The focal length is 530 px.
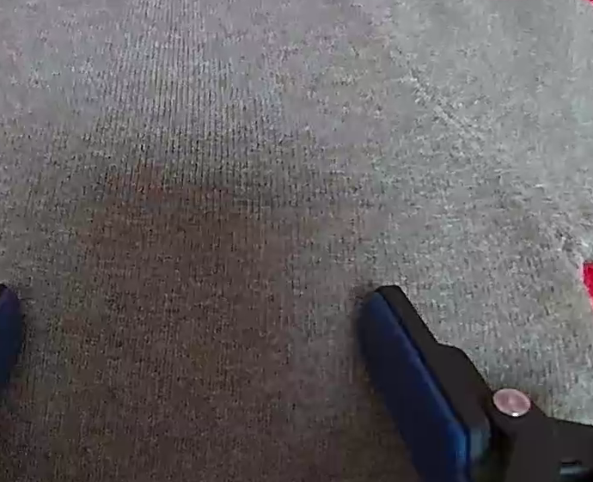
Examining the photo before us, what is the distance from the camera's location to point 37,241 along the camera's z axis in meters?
0.118

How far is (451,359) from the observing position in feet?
0.309

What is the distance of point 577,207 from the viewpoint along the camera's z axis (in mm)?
153

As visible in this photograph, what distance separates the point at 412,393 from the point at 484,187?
3.13 inches

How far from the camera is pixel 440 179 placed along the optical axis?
15.1 centimetres

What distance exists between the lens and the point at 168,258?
123 mm

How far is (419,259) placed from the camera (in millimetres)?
135

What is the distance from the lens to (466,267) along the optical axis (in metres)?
0.135

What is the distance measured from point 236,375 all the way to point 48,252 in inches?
2.12

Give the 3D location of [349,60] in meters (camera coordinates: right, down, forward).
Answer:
(0.020, -0.062, 0.176)

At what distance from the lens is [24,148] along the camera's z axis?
0.436ft

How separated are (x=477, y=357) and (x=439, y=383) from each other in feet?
0.129

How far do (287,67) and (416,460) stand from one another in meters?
0.128

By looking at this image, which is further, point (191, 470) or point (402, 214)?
point (402, 214)

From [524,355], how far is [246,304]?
0.070m

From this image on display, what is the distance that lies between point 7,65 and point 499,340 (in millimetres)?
170

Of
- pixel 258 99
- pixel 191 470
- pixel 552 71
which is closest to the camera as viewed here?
pixel 191 470

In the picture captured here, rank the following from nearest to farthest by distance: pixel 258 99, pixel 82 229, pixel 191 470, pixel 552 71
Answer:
1. pixel 191 470
2. pixel 82 229
3. pixel 258 99
4. pixel 552 71

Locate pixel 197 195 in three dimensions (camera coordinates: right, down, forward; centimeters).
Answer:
(-2.6, -1.2, 13.4)

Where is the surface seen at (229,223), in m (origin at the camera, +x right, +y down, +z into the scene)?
(-0.017, -0.004, 0.132)

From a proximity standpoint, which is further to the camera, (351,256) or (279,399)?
(351,256)

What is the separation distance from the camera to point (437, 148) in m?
0.158
